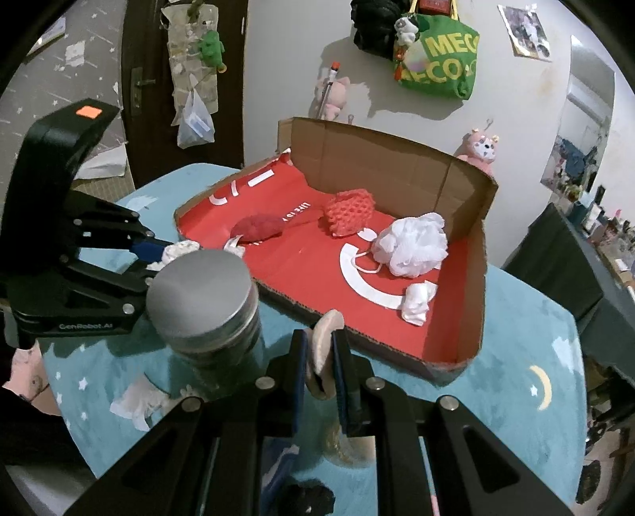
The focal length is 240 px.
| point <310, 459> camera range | 152 millimetres |
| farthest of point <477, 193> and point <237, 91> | point <237, 91> |
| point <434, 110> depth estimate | 807 millimetres |
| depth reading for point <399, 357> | 193 millimetres |
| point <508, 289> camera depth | 307 millimetres |
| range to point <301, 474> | 142 millimetres |
